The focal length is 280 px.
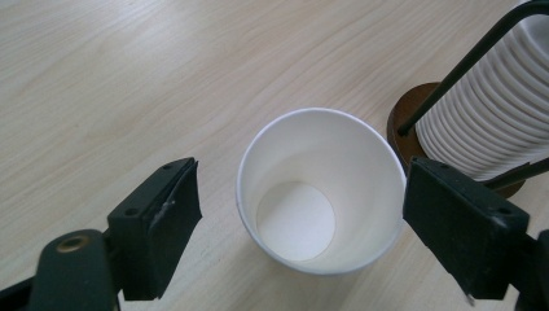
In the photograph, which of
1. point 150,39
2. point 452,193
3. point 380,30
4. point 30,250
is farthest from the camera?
point 380,30

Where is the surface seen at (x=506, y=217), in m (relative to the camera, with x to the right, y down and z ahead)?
(0.052, 0.014, 0.062)

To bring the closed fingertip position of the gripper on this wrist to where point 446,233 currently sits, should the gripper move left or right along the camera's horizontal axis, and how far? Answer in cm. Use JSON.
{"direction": "right", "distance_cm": 3.7}

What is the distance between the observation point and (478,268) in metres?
0.07

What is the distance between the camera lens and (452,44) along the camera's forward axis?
0.28 m

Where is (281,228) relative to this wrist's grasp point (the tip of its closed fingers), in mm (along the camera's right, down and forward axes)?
(-5, 41, 75)

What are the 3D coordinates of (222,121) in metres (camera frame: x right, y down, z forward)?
(-0.041, -0.027, 0.218)

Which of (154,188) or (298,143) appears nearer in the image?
(154,188)

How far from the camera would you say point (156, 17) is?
10.13 inches

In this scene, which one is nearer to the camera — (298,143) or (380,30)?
(298,143)

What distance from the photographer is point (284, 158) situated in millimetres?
167

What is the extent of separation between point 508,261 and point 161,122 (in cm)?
21.1

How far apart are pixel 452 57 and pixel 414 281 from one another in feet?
0.70

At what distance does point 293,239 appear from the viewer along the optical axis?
0.611ft

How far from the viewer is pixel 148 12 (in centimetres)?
25.9

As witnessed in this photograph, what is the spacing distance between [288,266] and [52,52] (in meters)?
0.26

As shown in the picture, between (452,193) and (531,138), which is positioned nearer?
(452,193)

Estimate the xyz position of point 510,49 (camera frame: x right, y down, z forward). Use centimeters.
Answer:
(11.2, -5.0, 13.2)

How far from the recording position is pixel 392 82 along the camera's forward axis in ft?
0.82

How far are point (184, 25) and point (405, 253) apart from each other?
0.857 feet

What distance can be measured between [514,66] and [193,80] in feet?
0.68

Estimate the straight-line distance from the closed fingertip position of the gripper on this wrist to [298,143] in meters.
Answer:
0.04

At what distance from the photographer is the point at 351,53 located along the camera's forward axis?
25.9cm

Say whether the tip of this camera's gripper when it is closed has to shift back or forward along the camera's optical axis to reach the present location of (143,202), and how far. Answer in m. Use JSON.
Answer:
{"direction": "back", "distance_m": 0.044}

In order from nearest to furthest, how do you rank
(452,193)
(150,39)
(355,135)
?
(452,193) → (355,135) → (150,39)

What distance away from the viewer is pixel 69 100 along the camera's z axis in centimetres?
21.5

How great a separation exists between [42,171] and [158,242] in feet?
0.58
